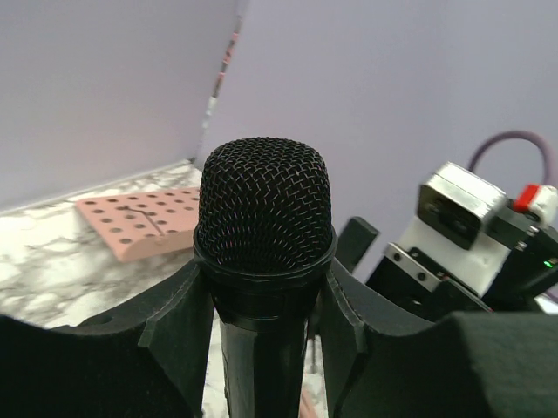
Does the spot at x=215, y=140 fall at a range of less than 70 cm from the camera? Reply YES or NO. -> NO.
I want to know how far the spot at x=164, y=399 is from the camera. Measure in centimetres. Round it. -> I'd estimate 8 cm.
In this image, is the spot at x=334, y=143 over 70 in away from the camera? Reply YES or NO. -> NO.
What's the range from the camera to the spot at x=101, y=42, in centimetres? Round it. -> About 56 cm.
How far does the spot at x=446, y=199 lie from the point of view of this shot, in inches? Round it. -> The depth is 8 in.
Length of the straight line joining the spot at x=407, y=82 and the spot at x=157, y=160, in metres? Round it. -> ~0.61 m
